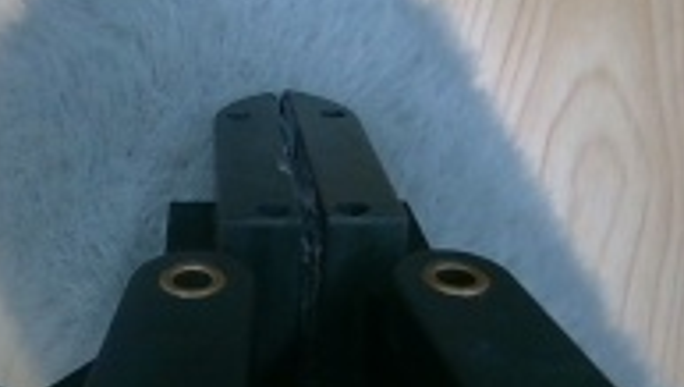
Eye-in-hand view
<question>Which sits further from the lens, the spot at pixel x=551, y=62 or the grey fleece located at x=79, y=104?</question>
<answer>The spot at pixel x=551, y=62.</answer>
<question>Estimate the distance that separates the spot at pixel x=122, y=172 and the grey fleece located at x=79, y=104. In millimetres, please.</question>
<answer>Roughly 14 millimetres.</answer>
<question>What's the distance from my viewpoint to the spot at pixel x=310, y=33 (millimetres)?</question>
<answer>Roughly 133 millimetres.</answer>
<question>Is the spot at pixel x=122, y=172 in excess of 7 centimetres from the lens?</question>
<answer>Yep.</answer>
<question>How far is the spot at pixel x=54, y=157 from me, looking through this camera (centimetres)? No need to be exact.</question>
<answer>Roughly 11 centimetres.</answer>
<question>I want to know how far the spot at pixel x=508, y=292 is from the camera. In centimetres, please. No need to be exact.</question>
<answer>Roughly 8 centimetres.</answer>
